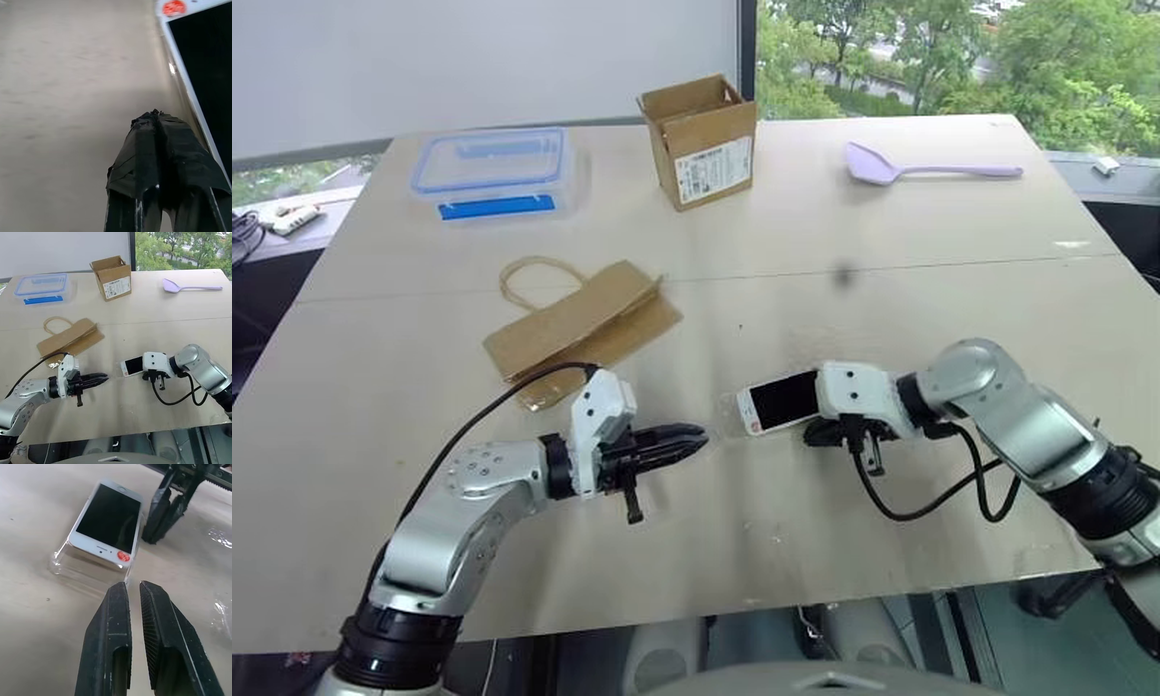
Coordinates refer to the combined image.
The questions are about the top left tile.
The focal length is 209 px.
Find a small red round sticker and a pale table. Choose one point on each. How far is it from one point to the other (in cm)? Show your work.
Small red round sticker: at (174, 7), depth ≈ 11.1 cm
Pale table: at (47, 84), depth ≈ 10.8 cm
Offset across the image ≈ 7.9 cm
Depth offset = 11.1 - 10.8 = 0.3 cm
Distance = √(offset across the image² + depth offset²) = √(7.9² + 0.3²) = 7.9 cm
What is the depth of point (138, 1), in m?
0.116
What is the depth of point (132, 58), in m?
0.109
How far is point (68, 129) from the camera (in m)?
0.100
